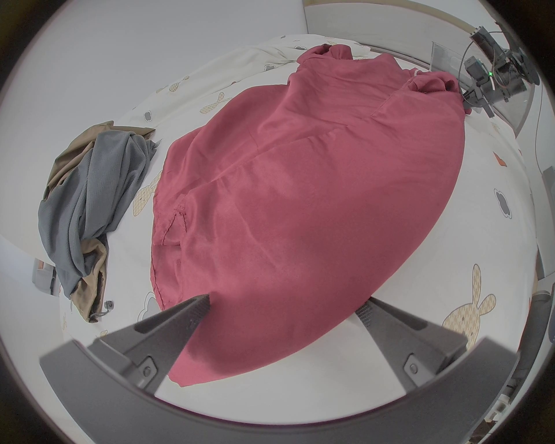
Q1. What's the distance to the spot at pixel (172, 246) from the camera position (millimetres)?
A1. 122 millimetres.

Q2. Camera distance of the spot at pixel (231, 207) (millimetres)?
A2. 121 millimetres.

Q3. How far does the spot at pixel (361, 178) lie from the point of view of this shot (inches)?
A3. 4.4 inches.

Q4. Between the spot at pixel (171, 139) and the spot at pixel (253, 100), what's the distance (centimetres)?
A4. 20.8 centimetres.

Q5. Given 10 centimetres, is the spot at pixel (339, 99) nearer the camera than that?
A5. No.

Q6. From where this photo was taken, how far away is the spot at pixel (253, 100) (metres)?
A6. 0.186 metres.

